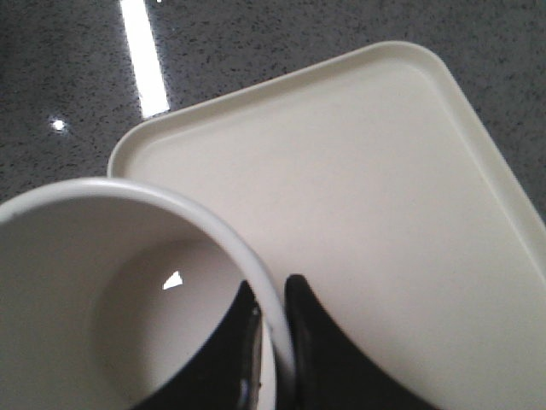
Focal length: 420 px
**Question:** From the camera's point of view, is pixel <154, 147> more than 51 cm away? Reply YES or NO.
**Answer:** NO

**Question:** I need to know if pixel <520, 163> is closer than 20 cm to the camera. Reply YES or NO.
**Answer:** NO

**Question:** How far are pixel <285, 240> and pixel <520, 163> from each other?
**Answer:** 14.4 cm

